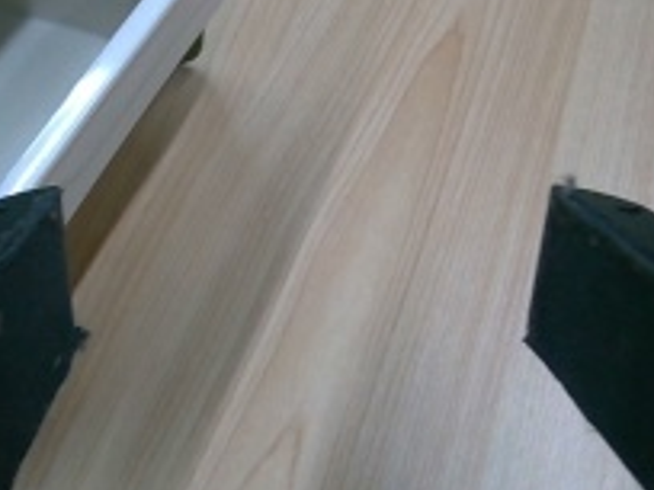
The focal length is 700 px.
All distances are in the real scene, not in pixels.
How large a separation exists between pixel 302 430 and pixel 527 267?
0.074m

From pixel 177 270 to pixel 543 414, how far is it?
0.097m

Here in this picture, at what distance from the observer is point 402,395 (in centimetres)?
16.9

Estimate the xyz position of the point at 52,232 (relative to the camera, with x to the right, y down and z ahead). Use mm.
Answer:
(-37, -2, 91)

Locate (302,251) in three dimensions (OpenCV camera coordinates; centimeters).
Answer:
(-0.7, 0.2, 18.8)

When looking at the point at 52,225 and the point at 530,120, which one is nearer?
the point at 52,225

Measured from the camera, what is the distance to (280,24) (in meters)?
0.235

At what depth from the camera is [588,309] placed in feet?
0.310

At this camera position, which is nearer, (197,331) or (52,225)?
(52,225)

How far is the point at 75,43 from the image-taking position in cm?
21.2

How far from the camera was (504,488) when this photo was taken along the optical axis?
6.25 inches

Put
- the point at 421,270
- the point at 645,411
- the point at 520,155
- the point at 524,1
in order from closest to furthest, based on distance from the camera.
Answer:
the point at 645,411, the point at 421,270, the point at 520,155, the point at 524,1

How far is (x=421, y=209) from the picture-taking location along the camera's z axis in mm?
197

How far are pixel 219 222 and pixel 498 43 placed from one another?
0.370 ft

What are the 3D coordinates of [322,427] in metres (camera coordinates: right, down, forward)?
(-0.001, 0.043, 0.164)

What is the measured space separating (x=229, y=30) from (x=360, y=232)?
90mm

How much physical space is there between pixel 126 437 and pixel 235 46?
0.132 metres

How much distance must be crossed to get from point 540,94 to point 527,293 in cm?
7.2

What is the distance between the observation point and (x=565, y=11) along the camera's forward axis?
0.801 feet

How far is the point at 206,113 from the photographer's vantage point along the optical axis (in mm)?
213

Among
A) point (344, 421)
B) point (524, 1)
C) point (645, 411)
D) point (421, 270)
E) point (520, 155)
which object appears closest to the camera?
point (645, 411)

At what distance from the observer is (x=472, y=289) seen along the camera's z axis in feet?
0.607
